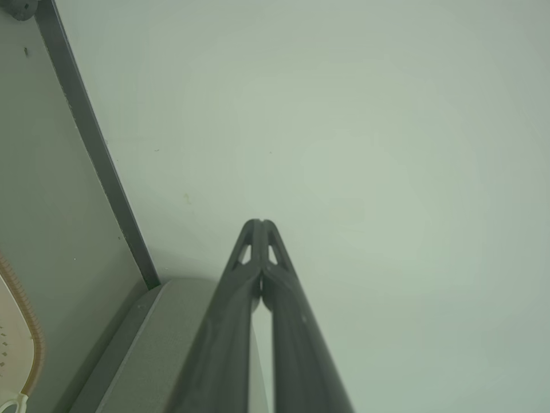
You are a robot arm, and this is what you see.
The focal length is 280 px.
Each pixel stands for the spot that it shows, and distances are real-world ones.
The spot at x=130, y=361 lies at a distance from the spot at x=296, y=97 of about 678 millimetres.
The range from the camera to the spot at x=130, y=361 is 588 millimetres.
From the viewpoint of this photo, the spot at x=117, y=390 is 529 millimetres away.
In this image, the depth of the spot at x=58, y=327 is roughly 493 millimetres.
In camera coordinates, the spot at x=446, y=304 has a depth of 724 millimetres.
